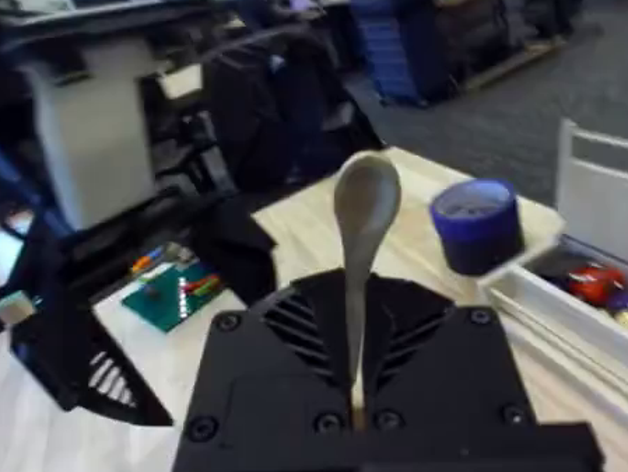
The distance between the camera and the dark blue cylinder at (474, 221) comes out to 0.52 metres.
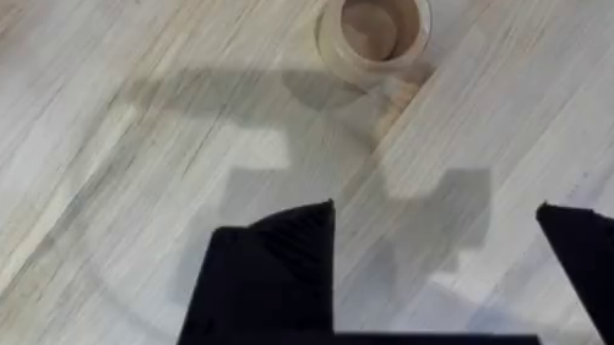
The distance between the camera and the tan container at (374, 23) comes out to 0.29 metres.
